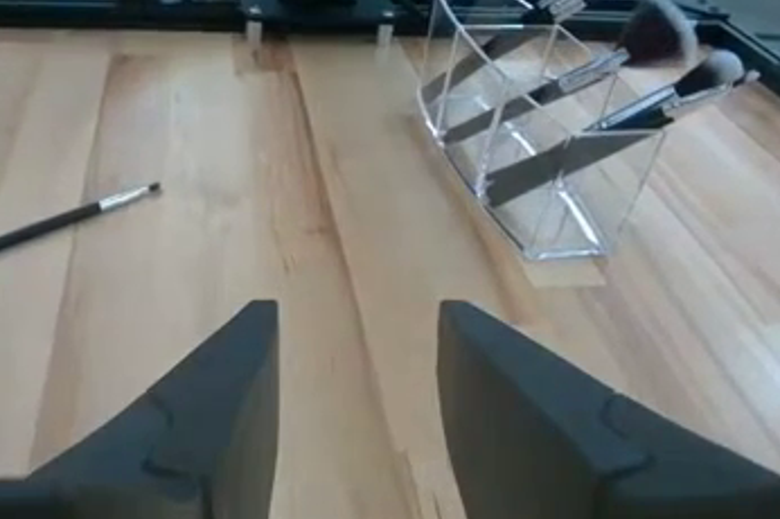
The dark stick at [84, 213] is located 11.8 inches from the end effector's fingertips.
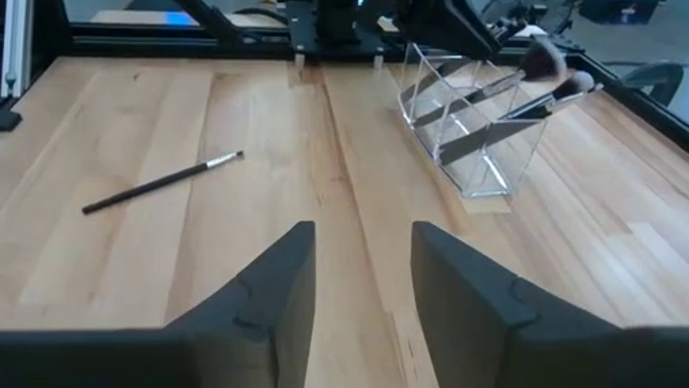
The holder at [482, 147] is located 11.5 inches from the end effector's fingertips.
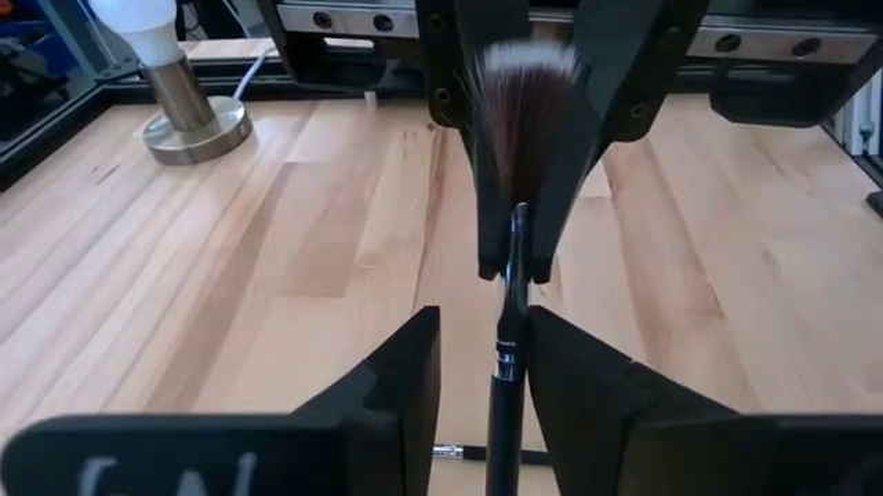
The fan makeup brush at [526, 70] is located 2.4 inches from the end effector's fingertips.
